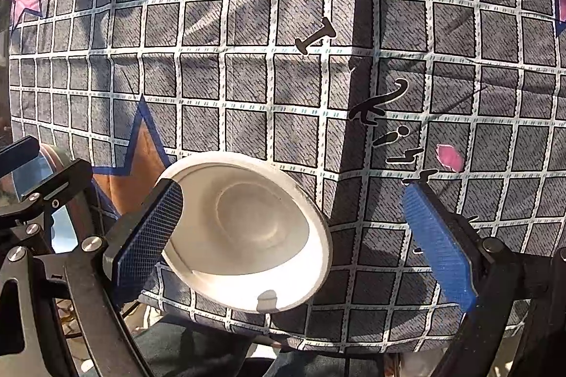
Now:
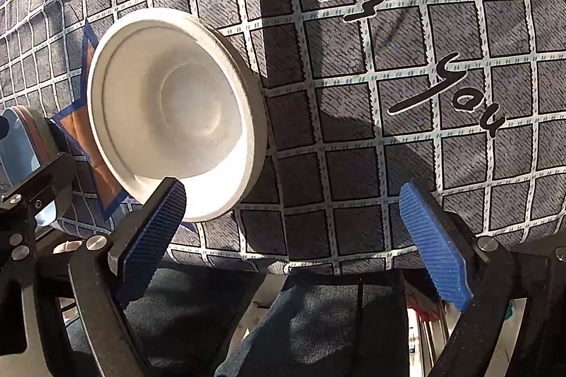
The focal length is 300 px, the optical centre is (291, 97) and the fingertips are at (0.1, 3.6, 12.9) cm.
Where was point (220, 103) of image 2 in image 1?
[280, 219]
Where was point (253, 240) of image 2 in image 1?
[278, 320]
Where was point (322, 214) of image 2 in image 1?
[341, 312]
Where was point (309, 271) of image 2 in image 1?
[320, 350]
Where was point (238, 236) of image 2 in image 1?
[264, 315]
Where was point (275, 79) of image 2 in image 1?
[335, 219]
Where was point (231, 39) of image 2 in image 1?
[302, 177]
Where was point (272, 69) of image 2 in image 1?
[336, 212]
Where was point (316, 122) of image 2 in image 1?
[356, 250]
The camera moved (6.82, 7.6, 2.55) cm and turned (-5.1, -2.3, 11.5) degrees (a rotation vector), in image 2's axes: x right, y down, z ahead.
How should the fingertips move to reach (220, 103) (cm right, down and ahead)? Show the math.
Match in image 1: (280, 219)
Lens distortion: small
With the camera's turn undone = (280, 219) rotated by (5.1, 2.3, -11.5) degrees = (313, 188)
Parallax in x = 313 - 220 = 93 px
Pixels from centre = 313 - 291 = 22 px
Depth = (focal length × move right - pixels from centre × move ahead) / parallax = (300 × 6.82 - 22 × 2.55) / 93 = (2046 - 56.1) / 93 = 1989.9 / 93 = 21.4 cm
Right of the camera = (x - centre x) × depth / focal length = (220 - 291) × 21.4 / 300 = -5.1 cm
Down from the camera = (y - centre y) × depth / focal length = (103 - 97) × 21.4 / 300 = 0.4 cm
Offset = (right, down, depth) - fingertips = (-5.1, 0.4, 21.4) - (0.1, 3.6, 12.9) = (-5.2, -3.2, 8.5) cm
Between the fingers? no
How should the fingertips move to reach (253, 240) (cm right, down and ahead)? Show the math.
Match in image 1: (278, 320)
Lens distortion: too large to triangulate
Depth ≈ 22.3 cm
Right of the camera ≈ -3.0 cm
Down from the camera ≈ 11.6 cm
Offset = (right, down, depth) - fingertips = (-3.0, 11.6, 22.3) - (0.1, 3.6, 12.9) = (-3.1, 8.0, 9.4) cm
Between the fingers? no
